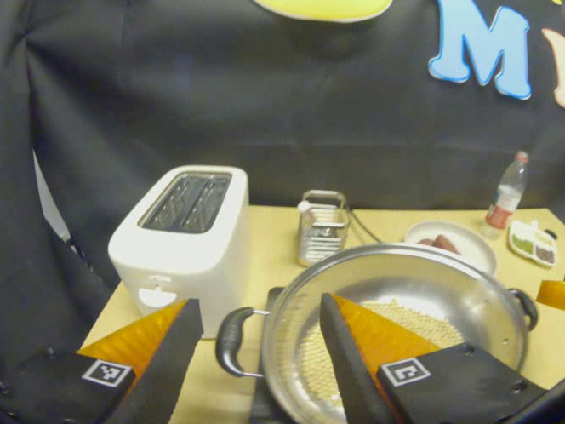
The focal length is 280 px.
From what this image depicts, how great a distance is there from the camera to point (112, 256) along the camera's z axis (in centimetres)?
23.7

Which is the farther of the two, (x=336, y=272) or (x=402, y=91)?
(x=402, y=91)

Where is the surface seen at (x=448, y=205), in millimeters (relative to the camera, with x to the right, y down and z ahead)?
(452, -6, 643)

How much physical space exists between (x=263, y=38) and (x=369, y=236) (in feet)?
1.603

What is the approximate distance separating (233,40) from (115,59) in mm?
255

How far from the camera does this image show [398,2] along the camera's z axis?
0.352 metres

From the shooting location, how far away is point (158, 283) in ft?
0.794

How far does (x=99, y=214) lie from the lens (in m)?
0.611

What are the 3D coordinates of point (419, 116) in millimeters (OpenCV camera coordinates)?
(308, -227, 511)

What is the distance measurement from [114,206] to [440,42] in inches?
35.33

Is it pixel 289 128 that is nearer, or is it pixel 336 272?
pixel 336 272

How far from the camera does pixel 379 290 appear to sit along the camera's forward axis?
30.8 centimetres

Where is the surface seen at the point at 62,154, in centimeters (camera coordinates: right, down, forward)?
(-52.9, -14.2, 48.4)

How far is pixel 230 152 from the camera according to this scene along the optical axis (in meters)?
0.552

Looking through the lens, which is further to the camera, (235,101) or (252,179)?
(252,179)

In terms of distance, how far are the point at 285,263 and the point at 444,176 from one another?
1.519ft

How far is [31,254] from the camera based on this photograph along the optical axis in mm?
387

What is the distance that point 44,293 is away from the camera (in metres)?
0.413

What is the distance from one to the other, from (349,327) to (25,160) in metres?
0.636

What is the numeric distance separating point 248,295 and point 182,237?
0.630 feet

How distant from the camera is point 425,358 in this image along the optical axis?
0.074 metres
